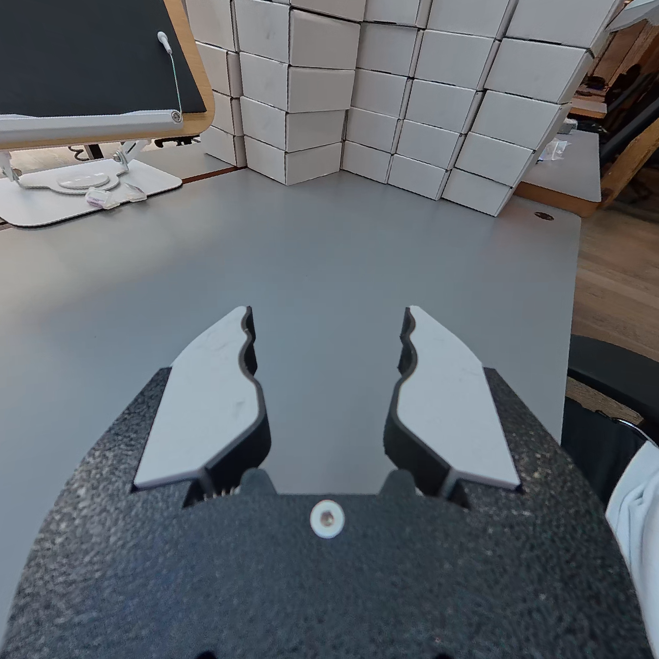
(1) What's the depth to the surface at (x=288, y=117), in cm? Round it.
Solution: 43
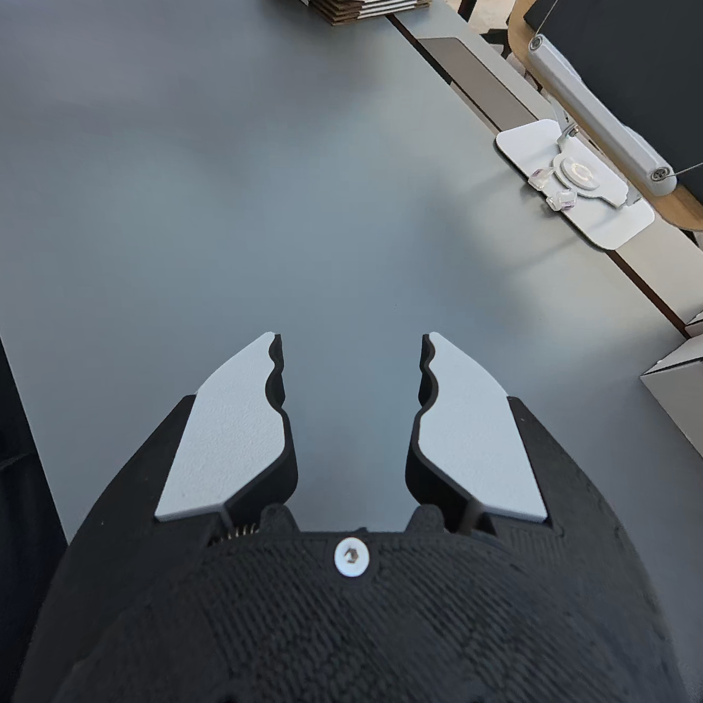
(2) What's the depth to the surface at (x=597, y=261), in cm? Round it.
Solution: 37
